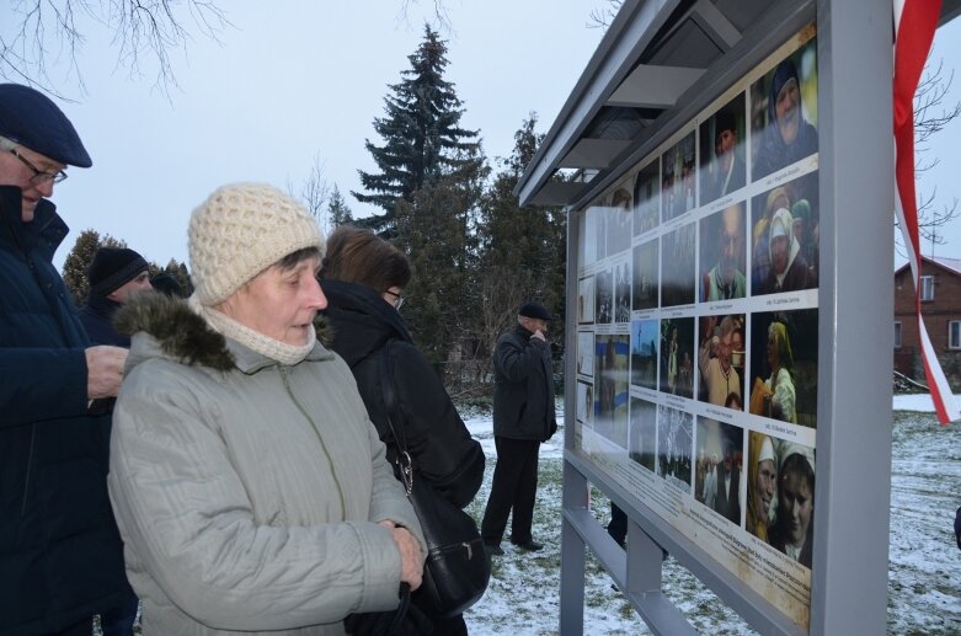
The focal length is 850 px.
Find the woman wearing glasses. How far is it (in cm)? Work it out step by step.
Location: (412, 377)
Edge pixels: (342, 225), (464, 631)
Apparent span = √((464 − 342)² + (631 − 225)²) = 424 px
Real span ≈ 107.9 cm
Distance from the camera = focal length × real span / apparent span = 850 × 107.9 / 424 = 216.3 cm
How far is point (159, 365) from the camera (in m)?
1.504
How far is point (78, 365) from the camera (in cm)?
179.9
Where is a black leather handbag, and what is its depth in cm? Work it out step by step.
Location: (439, 530)
Edge pixels: (383, 351), (464, 609)
Apparent span = √((464 − 383)² + (609 − 351)²) = 270 px
Real span ≈ 64.8 cm
Distance from the camera = focal length × real span / apparent span = 850 × 64.8 / 270 = 204.0 cm
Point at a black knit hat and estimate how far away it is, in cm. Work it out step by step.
Location: (113, 268)
Edge pixels: (90, 282), (139, 255)
Apparent span = √((139 − 90)² + (282 − 255)²) = 56 px
Real span ≈ 22.4 cm
Distance from the camera = focal length × real span / apparent span = 850 × 22.4 / 56 = 340.0 cm
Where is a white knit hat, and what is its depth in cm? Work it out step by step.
Location: (244, 238)
Edge pixels: (191, 270), (299, 204)
Apparent span = √((299 − 191)² + (270 − 204)²) = 127 px
Real span ≈ 23.5 cm
Distance from the camera = focal length × real span / apparent span = 850 × 23.5 / 127 = 157.3 cm
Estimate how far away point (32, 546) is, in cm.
176.1
